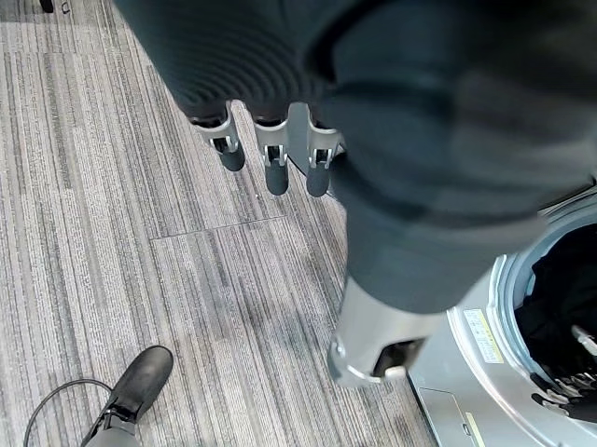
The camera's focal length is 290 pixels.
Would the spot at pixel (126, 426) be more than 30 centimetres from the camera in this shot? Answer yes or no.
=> Yes
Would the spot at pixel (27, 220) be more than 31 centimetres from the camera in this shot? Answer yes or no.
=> Yes
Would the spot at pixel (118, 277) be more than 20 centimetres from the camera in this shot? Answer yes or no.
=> Yes
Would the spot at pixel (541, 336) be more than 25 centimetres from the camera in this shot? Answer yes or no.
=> Yes
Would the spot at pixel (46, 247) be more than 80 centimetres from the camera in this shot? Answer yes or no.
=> No
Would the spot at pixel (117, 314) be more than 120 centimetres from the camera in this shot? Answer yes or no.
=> No
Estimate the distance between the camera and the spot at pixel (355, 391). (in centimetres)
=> Approximately 60.0 centimetres
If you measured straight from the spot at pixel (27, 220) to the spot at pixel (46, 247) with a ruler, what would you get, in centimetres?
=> Approximately 6.0 centimetres
